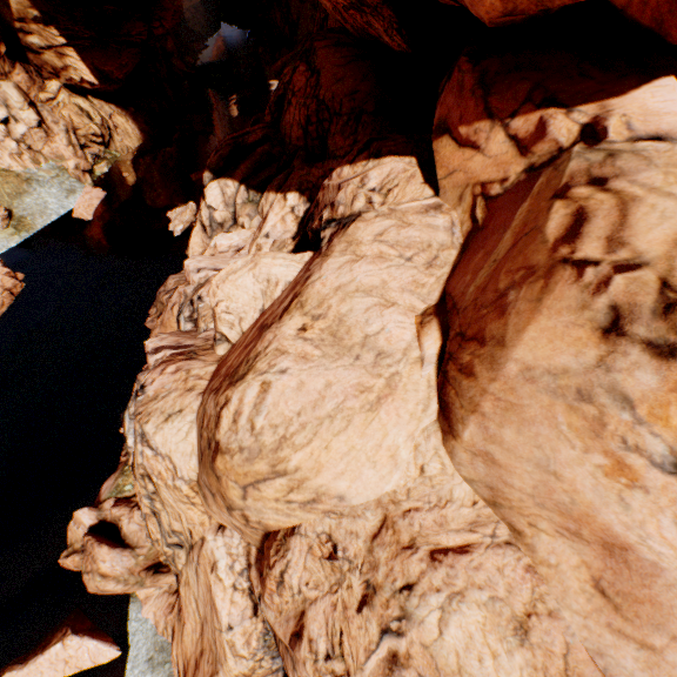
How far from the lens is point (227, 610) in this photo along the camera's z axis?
7021mm

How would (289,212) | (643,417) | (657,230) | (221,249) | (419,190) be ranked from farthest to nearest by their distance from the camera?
(221,249), (289,212), (419,190), (657,230), (643,417)

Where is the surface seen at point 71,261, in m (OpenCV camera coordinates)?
(-15.97, -4.57, 22.25)

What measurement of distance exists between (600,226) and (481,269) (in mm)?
1656

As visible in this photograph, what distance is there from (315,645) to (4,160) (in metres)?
34.1

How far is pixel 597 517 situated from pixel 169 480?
24.4ft

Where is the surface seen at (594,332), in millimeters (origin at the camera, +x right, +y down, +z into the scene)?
(2927, -68, 4391)

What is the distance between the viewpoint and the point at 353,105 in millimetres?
14288

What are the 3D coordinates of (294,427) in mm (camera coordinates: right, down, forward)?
(-694, 1388, 5800)

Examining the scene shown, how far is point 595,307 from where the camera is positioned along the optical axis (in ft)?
14.4

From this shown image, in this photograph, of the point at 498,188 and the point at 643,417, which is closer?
the point at 643,417

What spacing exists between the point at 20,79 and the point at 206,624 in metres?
34.9

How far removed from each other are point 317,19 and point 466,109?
38163mm

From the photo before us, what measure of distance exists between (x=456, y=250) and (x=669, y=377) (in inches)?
168

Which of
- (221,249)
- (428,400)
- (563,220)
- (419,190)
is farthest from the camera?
(221,249)

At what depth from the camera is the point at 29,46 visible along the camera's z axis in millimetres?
25611

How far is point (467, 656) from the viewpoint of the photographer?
4142 millimetres

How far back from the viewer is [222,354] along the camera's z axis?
973 centimetres

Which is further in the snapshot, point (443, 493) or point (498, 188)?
point (498, 188)

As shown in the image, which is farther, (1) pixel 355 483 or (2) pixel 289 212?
(2) pixel 289 212

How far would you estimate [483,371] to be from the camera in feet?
17.6

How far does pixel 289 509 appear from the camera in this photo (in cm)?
569

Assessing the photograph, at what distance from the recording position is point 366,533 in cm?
542
